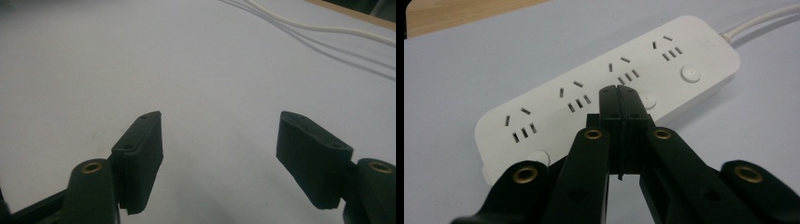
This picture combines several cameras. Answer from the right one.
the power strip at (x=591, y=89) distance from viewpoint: 14.7 cm.
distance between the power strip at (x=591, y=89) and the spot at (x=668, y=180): 9.8 cm.
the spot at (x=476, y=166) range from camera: 15.8 cm.
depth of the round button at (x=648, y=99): 14.2 cm.
